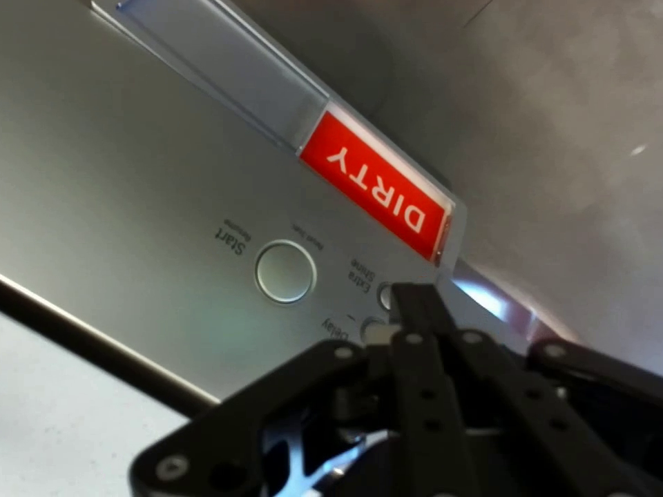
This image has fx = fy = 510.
Question: Estimate the distance from the camera to the spot at pixel <234, 85>. I need it in millimeters.
Answer: 198

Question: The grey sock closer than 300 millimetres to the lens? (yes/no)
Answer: no grey sock in this image

Question: Find the round Start button and give the pixel.
Answer: <285, 271>

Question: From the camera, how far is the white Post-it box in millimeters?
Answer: not found

Question: i need the depth for the spot at pixel <130, 177>
I need it in millimeters.
Answer: 160

